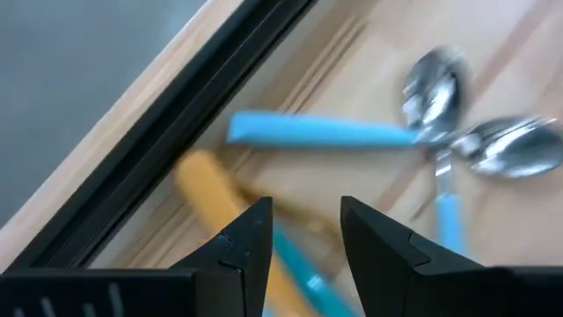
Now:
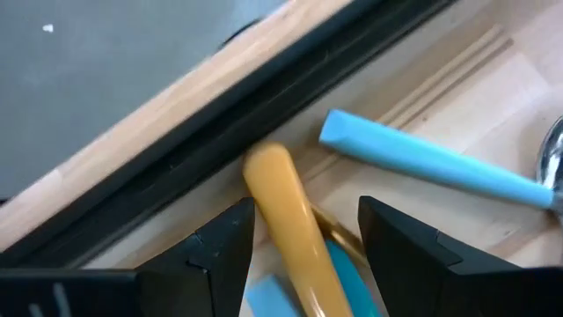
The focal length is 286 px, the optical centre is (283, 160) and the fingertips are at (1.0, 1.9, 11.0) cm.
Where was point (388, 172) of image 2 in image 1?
[296, 151]
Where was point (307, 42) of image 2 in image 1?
[200, 60]
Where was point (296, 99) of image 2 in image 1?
[202, 110]
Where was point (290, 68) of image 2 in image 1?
[191, 84]
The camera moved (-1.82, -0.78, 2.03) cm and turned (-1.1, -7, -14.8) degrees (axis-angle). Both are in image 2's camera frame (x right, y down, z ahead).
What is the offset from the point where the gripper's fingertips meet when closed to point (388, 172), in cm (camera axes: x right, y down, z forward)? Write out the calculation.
Same point in image 1: (296, 151)
Lens distortion: small
Without the rotation = (296, 151) rotated by (1.1, 7, 14.8) degrees = (334, 154)
Parallax in x = 334 − 388 = -54 px
Pixels from centre = 334 − 283 = 51 px
Depth = (focal length × move right − pixels from centre × move ahead) / parallax = (286 × (-1.82) − 51 × 2.03) / (-54) = (-520.52 − 103.53) / (-54) = -624.05 / (-54) = 11.6 cm
Right of the camera = (x − centre x) × depth / focal length = (388 − 283) × 11.6 / 286 = 4.3 cm
Down from the camera = (y − centre y) × depth / focal length = (172 − 160) × 11.6 / 286 = 0.5 cm
From the fingertips = (right, down, depth) − fingertips = (4.3, 0.5, 11.6) − (1.0, 1.9, 11.0) = (3.3, -1.4, 0.6) cm
Would closing now pinch that exact spot? maybe
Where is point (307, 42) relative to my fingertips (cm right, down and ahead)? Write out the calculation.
Same point in image 1: (200, 60)
Lens distortion: small
Without the rotation = (200, 60) rotated by (1.1, 7, 14.8) degrees = (264, 43)
Parallax in x = 264 − 307 = -43 px
Pixels from centre = 264 − 283 = -19 px
Depth = (focal length × move right − pixels from centre × move ahead) / parallax = (286 × (-1.82) − (-19) × 2.03) / (-43) = (-520.52 − (-38.57)) / (-43) = -481.95 / (-43) = 11.2 cm
Right of the camera = (x − centre x) × depth / focal length = (307 − 283) × 11.2 / 286 = 0.9 cm
Down from the camera = (y − centre y) × depth / focal length = (42 − 160) × 11.2 / 286 = -4.6 cm
From the fingertips = (right, down, depth) − fingertips = (0.9, -4.6, 11.2) − (1.0, 1.9, 11.0) = (-0.1, -6.5, 0.2) cm
Would closing now pinch that exact spot? no
